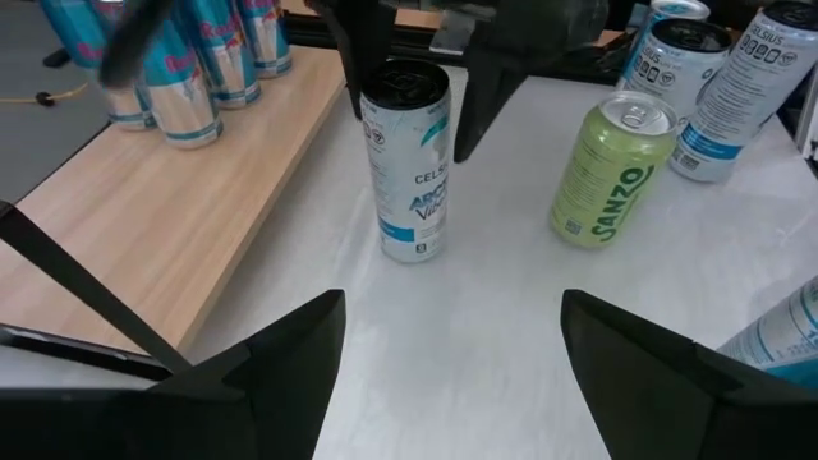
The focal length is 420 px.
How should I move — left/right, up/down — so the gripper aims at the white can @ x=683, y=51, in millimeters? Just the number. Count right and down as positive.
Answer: (176, -77)
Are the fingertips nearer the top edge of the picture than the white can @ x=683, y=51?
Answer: no
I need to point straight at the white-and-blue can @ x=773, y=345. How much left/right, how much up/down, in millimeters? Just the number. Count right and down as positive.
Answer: (194, 83)
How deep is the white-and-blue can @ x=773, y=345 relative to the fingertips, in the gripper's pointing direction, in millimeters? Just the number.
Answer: 100
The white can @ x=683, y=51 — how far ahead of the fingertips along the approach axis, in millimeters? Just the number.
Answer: 213
